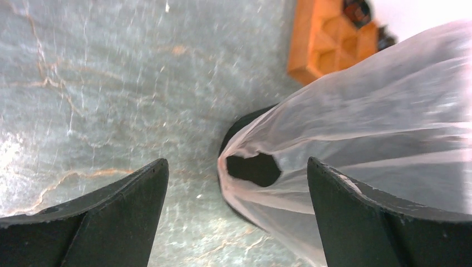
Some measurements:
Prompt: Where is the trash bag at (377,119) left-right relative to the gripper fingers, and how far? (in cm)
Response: right 9.0 cm

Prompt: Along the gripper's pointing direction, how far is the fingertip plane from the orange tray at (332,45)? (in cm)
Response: 36.6 cm

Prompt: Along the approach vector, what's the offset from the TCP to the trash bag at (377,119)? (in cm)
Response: 2.3 cm

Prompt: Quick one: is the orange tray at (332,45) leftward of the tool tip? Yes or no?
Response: no

